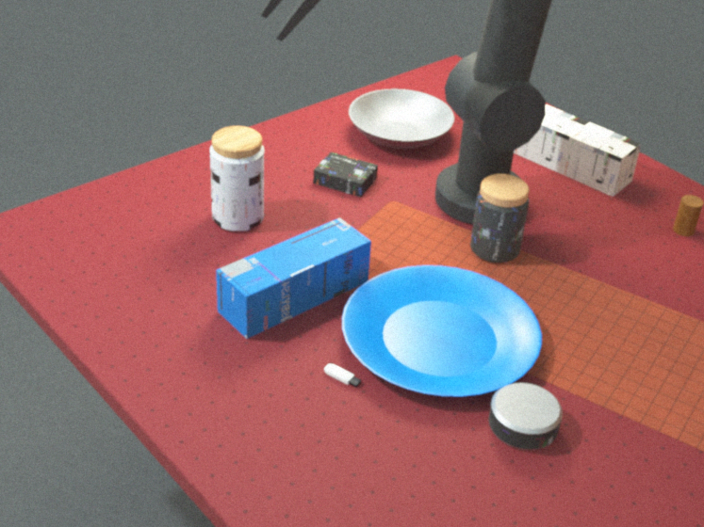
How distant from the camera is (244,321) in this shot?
1.346 m

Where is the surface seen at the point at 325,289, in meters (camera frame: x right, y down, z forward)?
(-0.036, 0.035, 1.416)

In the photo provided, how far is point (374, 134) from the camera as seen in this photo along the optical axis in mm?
1721

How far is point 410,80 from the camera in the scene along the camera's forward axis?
77.84 inches

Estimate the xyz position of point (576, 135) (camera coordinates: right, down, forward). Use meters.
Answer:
(0.367, -0.211, 1.692)

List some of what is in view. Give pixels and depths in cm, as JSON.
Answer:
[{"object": "jar", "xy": [237, 178], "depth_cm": 148.9}, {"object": "cylinder", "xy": [688, 215], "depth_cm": 158.3}, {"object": "bowl", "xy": [401, 118], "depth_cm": 184.5}, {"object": "plate", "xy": [441, 330], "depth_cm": 138.8}]

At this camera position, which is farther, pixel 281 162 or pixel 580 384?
pixel 281 162

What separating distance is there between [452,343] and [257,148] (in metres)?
0.399

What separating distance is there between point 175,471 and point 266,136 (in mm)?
751

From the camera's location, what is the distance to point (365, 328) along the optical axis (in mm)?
1371

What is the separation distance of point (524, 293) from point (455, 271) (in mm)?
103

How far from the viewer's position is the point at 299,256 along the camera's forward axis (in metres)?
1.390

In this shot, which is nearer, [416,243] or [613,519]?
[613,519]

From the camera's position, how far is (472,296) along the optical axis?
1441 mm

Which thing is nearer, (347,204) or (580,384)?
(580,384)

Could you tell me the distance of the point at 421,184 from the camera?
1684mm

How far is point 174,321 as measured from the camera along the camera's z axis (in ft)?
4.535

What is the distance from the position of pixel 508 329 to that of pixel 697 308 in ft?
0.953
